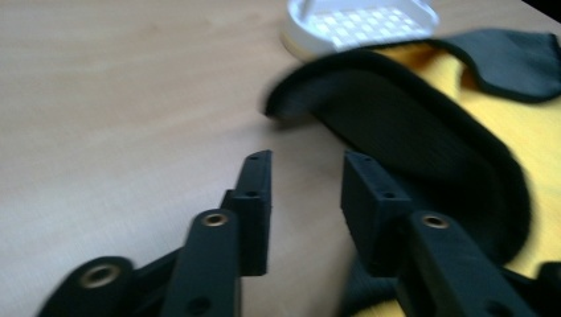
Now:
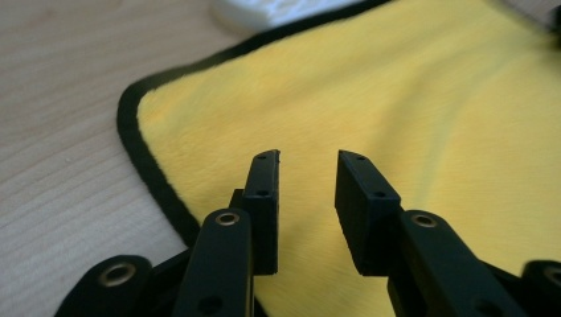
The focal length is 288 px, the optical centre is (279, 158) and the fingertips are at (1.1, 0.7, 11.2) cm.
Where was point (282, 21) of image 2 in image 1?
[345, 48]
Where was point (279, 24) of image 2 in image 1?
[341, 52]
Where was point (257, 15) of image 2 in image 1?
[324, 42]
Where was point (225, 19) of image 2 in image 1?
[293, 45]
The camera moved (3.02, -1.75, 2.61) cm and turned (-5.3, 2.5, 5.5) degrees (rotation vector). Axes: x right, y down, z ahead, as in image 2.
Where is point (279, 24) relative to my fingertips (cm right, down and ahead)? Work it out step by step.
Same point in image 1: (341, 52)
Lens distortion: small
Without the rotation = (341, 52) rotated by (5.3, -2.5, -5.5) degrees = (318, 16)
Shift in x = 318 − 279 = 39 px
Pixels from centre = 318 − 279 = 39 px
Depth = (focal length × move right − pixels from centre × move ahead) / shift = (288 × 3.02 − 39 × 2.61) / 39 = (869.76 − 101.79) / 39 = 767.97 / 39 = 19.7 cm
Right of the camera = (x − centre x) × depth / focal length = (279 − 279) × 19.7 / 288 = 0.0 cm
Down from the camera = (y − centre y) × depth / focal length = (24 − 158) × 19.7 / 288 = -9.2 cm
From the fingertips = (right, down, depth) − fingertips = (0.0, -9.2, 19.7) − (1.1, 0.7, 11.2) = (-1.1, -9.9, 8.5) cm
Between the fingers? no
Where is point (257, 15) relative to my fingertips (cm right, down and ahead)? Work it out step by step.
Same point in image 1: (324, 42)
Lens distortion: small
Without the rotation = (324, 42) rotated by (5.3, -2.5, -5.5) degrees = (300, 7)
Shift in x = 300 − 257 = 43 px
Pixels from centre = 300 − 279 = 21 px
Depth = (focal length × move right − pixels from centre × move ahead) / shift = (288 × 3.02 − 21 × 2.61) / 43 = (869.76 − 54.81) / 43 = 814.95 / 43 = 19.0 cm
Right of the camera = (x − centre x) × depth / focal length = (257 − 279) × 19.0 / 288 = -1.5 cm
Down from the camera = (y − centre y) × depth / focal length = (15 − 158) × 19.0 / 288 = -9.4 cm
From the fingertips = (right, down, depth) − fingertips = (-1.5, -9.4, 19.0) − (1.1, 0.7, 11.2) = (-2.6, -10.1, 7.8) cm
Between the fingers? no
